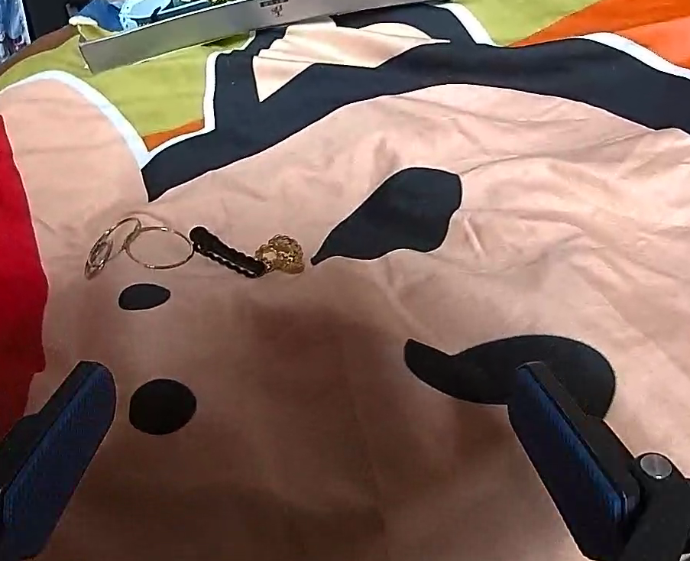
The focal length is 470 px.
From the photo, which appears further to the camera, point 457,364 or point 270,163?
point 270,163

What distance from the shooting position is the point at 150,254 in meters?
0.272

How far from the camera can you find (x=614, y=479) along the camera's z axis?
0.069 m

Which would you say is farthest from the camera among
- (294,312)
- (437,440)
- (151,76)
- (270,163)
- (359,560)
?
(151,76)

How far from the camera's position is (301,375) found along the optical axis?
18.5 cm

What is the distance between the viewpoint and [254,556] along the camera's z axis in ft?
0.428

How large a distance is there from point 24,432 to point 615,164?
0.946ft

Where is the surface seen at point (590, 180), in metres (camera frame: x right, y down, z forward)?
(0.139, -0.052, 0.234)

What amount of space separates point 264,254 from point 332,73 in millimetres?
155

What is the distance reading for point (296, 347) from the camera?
19.8 cm

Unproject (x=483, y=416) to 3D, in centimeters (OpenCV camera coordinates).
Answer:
(4.9, 4.9, 15.7)

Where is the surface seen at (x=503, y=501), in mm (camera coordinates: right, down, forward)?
(52, 72, 135)

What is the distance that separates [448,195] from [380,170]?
0.164 feet

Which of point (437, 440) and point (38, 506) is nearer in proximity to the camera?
point (38, 506)

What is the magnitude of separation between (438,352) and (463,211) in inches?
3.68

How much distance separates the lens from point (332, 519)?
13.9 cm

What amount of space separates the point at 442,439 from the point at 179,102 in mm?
310

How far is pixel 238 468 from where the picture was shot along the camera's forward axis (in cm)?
15.2

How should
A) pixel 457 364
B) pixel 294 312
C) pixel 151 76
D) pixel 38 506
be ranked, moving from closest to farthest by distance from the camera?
1. pixel 38 506
2. pixel 457 364
3. pixel 294 312
4. pixel 151 76

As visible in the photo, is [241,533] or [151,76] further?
[151,76]

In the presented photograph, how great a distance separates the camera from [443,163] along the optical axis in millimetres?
276

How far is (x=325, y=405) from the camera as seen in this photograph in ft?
0.562

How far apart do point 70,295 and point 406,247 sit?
0.211 metres
